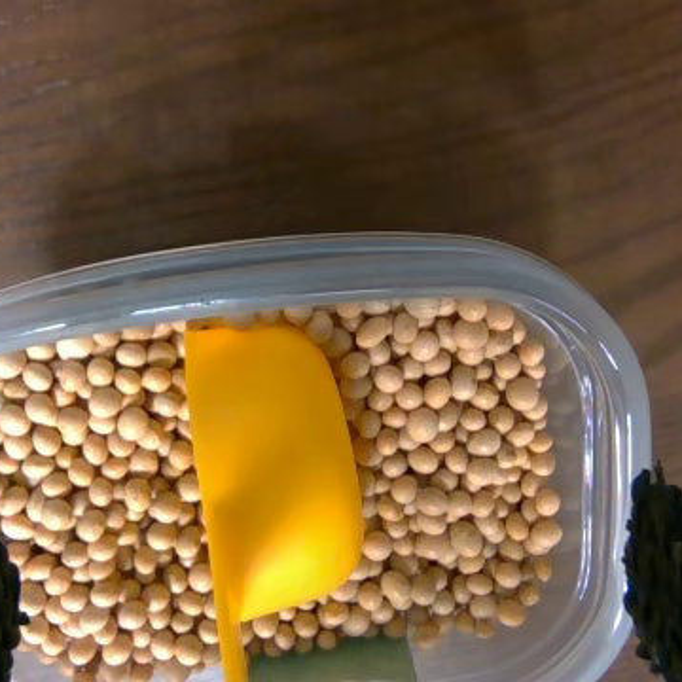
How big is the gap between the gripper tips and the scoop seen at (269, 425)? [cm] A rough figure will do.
about 4 centimetres
